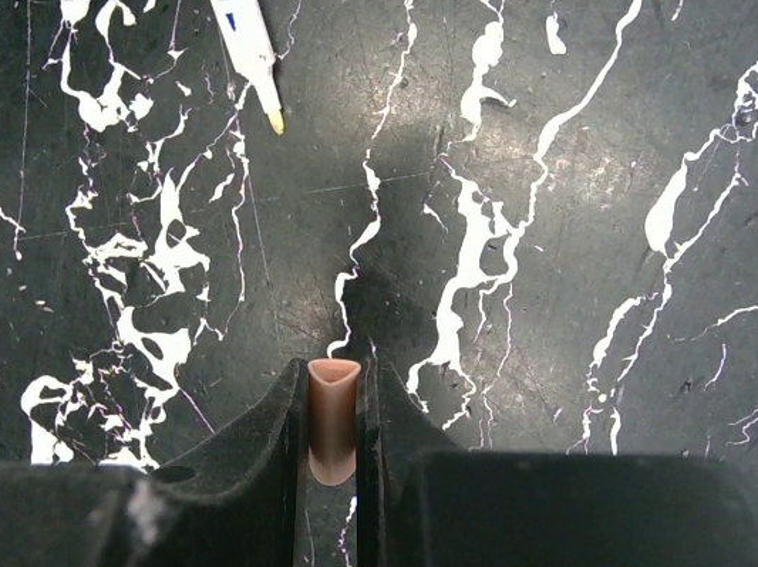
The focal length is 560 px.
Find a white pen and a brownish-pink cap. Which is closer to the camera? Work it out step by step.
White pen: at (243, 56), depth ≈ 15.9 cm
Brownish-pink cap: at (332, 375), depth ≈ 12.8 cm
Depths: 12.8 < 15.9
Closer to the camera: brownish-pink cap
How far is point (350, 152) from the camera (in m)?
0.18
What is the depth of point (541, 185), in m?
0.17
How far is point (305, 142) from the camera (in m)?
0.18
